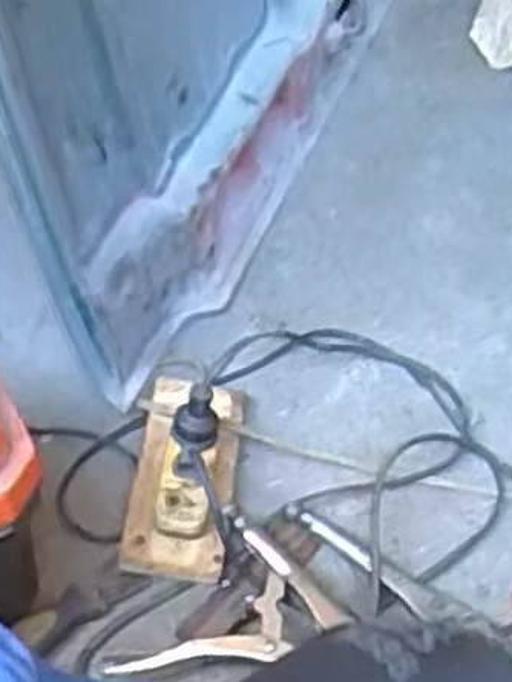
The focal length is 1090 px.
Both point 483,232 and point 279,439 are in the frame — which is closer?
point 279,439

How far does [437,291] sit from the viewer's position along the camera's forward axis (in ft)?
3.657

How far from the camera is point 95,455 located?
0.942 metres

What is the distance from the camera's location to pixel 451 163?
4.196 ft

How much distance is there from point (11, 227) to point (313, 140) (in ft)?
1.214

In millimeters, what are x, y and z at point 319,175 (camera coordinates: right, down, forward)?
(72, -185, 1250)

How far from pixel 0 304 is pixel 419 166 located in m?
0.501

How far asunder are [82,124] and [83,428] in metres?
0.257

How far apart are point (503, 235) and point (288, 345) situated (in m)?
0.299

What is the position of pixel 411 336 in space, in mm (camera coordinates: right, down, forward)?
(153, -4, 1071)

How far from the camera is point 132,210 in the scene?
0.968 meters

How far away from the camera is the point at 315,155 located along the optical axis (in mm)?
1270

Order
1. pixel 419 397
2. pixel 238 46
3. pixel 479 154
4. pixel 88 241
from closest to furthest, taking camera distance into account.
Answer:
1. pixel 88 241
2. pixel 419 397
3. pixel 238 46
4. pixel 479 154

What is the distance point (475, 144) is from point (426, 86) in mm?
132

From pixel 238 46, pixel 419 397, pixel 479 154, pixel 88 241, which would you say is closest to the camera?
pixel 88 241

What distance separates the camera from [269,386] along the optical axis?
3.357ft

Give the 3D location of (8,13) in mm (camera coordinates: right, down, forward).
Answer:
(-169, -223, 780)

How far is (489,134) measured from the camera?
1.312 metres

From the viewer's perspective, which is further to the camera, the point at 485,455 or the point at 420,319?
the point at 420,319

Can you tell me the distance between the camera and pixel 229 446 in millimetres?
938

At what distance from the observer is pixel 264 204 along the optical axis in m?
1.198

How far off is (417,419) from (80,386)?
0.311 metres

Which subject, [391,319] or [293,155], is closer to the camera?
[391,319]
